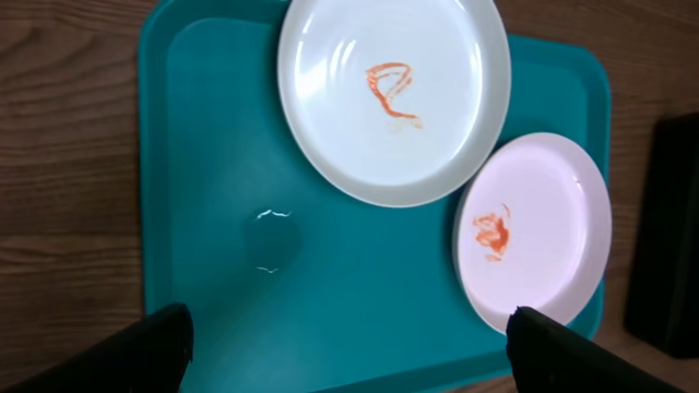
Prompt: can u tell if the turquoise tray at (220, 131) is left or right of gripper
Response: Left

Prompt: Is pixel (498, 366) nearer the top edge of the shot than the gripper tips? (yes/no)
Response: No

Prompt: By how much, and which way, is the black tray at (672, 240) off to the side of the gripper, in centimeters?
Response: Right 33.7 centimeters

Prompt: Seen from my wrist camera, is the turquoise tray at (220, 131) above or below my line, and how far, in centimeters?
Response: Up 0.7 centimeters

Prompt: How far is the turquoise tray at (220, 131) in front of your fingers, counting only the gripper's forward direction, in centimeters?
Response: About 16.3 centimeters

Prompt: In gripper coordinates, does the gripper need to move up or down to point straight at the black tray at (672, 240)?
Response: Down

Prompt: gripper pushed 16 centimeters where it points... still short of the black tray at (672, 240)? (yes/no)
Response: Yes

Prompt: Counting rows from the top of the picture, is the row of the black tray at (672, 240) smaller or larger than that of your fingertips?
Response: Smaller

